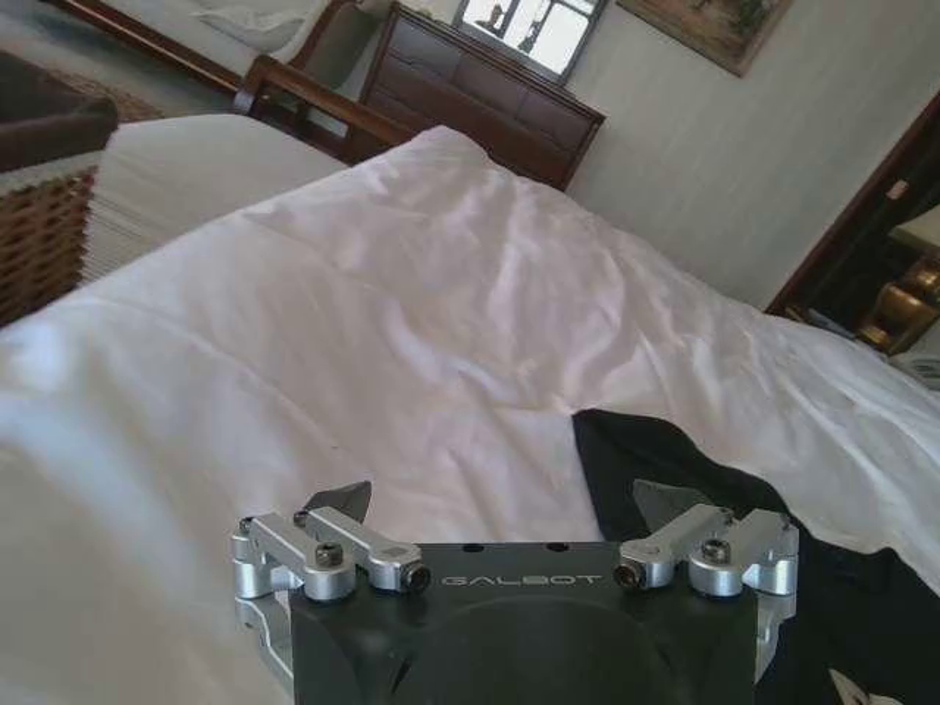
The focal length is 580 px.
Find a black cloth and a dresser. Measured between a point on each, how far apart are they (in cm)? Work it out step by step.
Black cloth: pixel (867, 623), depth ≈ 40.9 cm
Dresser: pixel (432, 74), depth ≈ 278.2 cm
Difference in the image plane ≈ 163.9 cm
Depth difference = 278.2 − 40.9 = 237.3 cm
Total distance = √(difference in the image plane² + depth difference²) = √(163.9² + 237.3²) = 288.4 cm
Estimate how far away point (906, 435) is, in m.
1.022
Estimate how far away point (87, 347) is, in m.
0.255
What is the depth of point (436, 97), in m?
2.824
